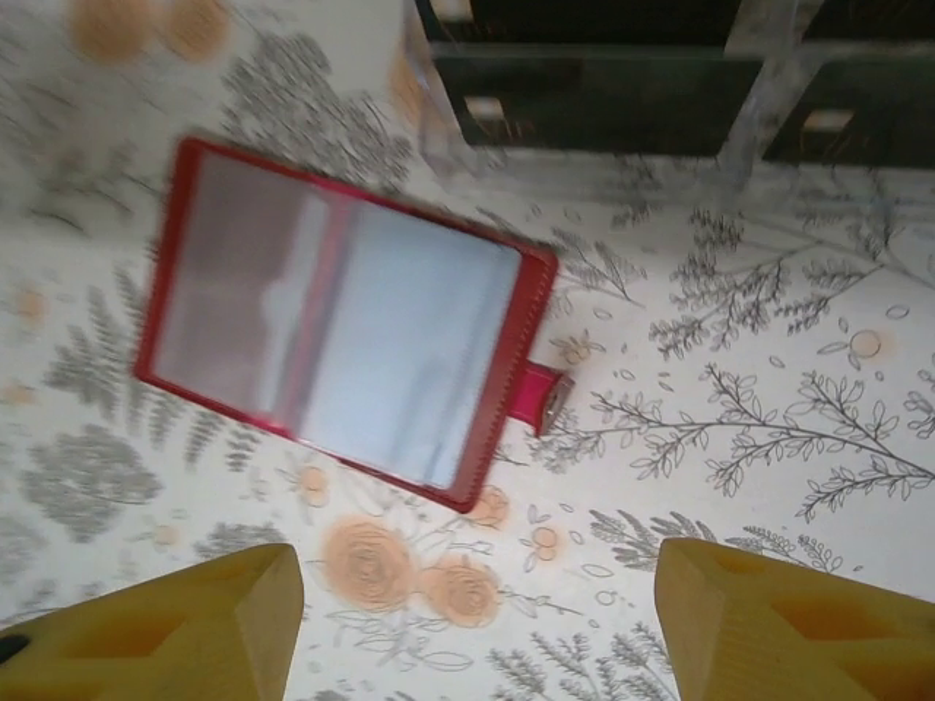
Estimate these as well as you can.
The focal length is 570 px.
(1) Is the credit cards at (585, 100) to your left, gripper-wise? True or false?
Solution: false
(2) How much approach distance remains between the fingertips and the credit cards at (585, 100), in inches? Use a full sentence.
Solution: The approach depth from the fingertips to the credit cards at (585, 100) is about 4.4 inches.
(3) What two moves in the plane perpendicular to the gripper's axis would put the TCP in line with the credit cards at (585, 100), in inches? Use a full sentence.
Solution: The sideways and vertical offset from the gripper's axis to the credit cards at (585, 100) is 1.3 inches right and 2.7 inches up.
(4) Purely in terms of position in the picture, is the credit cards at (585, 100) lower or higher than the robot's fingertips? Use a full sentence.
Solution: The credit cards at (585, 100) is higher in the picture.
